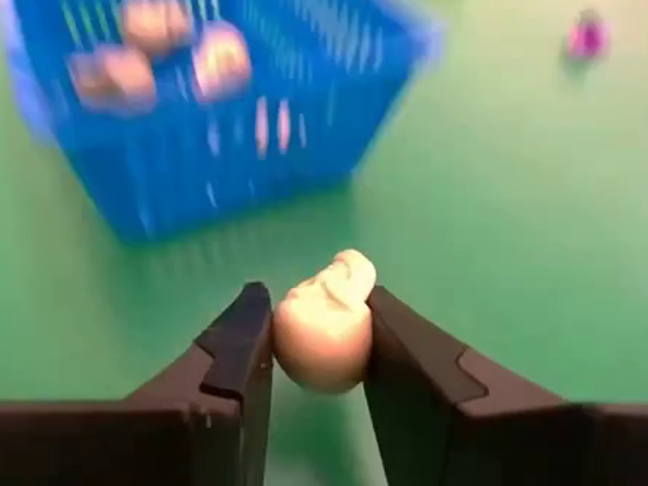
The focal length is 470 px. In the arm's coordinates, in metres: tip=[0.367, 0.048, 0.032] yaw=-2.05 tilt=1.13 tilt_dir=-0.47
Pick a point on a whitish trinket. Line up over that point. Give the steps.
Whitish trinket: pixel (328, 325)
Where the gripper would land: (315, 305)
Error right in the picture ≈ 0.001 m
Error up in the picture ≈ -0.014 m
Picture right, in the arm's axes = (cos(yaw), sin(yaw)) = (cos(-2.05), sin(-2.05)) = (-0.461, -0.887)
Picture up, in the arm's axes = (-sin(yaw), cos(yaw)) = (0.887, -0.461)
Move = error right * picture right + error up * picture up = 0.001 * (-0.461, -0.887) + (-0.014) * (0.887, -0.461) = (-0.013, 0.006) m
Goal = tip + move = (0.367, 0.048) + (-0.013, 0.006) = (0.354, 0.054) m
Distance to move = sqrt((-0.013)^2 + 0.006^2) = 0.014 m
Lined up before moving (within 0.02 m)? 0.014 < 0.02, so yes
